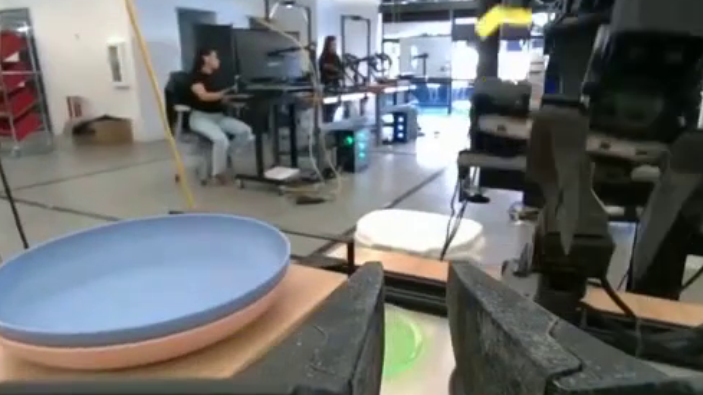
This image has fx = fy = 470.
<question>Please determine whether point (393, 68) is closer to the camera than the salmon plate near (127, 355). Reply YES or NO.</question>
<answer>NO</answer>
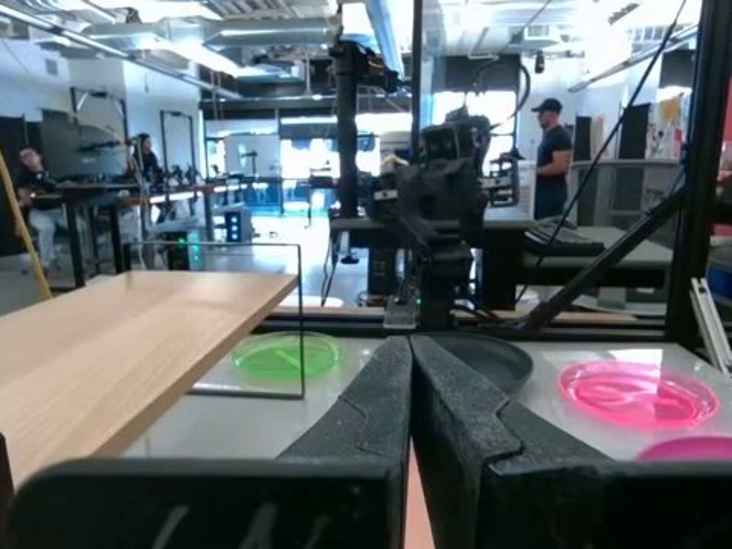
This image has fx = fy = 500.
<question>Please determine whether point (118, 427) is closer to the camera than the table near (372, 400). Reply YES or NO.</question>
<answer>NO</answer>
